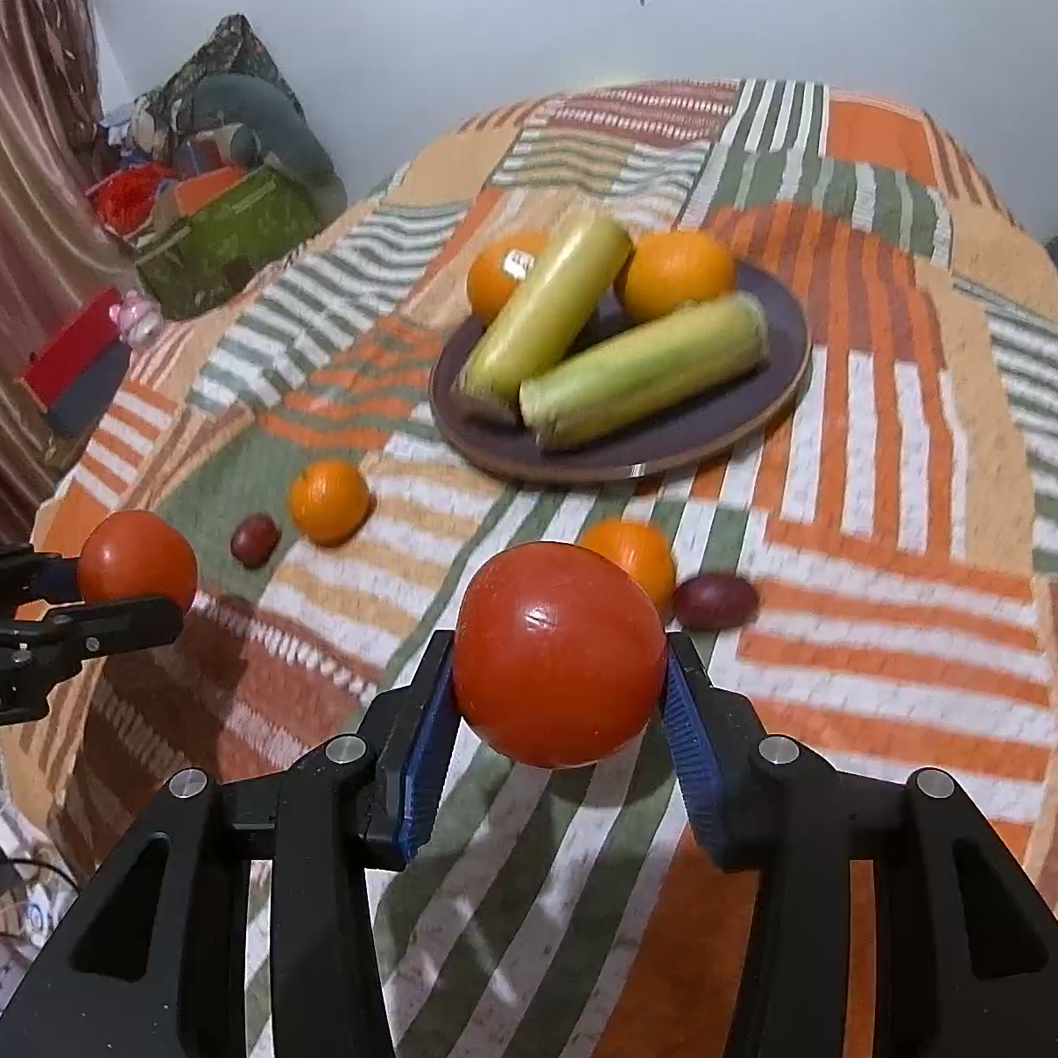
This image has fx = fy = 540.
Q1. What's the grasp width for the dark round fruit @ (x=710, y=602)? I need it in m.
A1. 0.018

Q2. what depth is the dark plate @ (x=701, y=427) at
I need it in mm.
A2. 214

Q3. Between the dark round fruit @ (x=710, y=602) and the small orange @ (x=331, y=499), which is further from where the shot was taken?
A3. small orange

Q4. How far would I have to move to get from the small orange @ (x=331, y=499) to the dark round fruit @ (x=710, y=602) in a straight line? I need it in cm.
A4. 16.0

